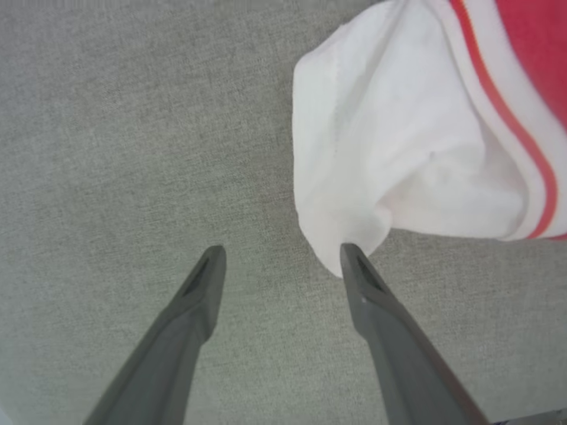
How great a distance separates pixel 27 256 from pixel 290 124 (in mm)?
168

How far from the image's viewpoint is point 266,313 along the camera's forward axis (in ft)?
0.530

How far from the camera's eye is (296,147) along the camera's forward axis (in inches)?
5.27

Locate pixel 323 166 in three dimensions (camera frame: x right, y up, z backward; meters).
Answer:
(0.019, 0.021, -0.132)

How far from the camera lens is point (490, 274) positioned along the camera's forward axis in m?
0.139

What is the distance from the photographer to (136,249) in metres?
0.157

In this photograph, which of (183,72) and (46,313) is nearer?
(183,72)

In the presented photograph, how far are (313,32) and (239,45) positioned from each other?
34 mm

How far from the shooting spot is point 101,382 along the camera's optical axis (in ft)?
0.583

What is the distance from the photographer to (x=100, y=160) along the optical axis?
148 millimetres

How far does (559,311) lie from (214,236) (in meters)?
0.179

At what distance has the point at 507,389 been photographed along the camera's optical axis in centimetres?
15.3

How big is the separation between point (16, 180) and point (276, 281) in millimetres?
156

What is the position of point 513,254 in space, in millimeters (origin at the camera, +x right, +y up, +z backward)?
(111, -21, -136)

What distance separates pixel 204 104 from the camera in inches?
5.47

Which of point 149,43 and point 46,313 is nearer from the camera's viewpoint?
point 149,43

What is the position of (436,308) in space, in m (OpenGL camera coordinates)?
(0.078, -0.049, -0.147)

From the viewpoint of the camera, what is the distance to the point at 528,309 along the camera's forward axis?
5.53 inches

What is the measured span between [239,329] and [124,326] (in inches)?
2.60

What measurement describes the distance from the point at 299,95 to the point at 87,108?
4.27 inches
